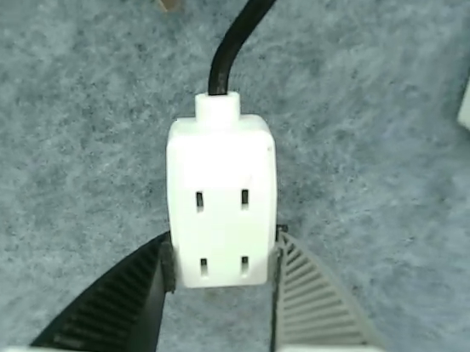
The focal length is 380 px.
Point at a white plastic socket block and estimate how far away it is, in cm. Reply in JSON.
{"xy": [220, 150], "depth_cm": 10.2}
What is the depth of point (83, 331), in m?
0.086
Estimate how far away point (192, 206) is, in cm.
10.9
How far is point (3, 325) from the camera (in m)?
0.177
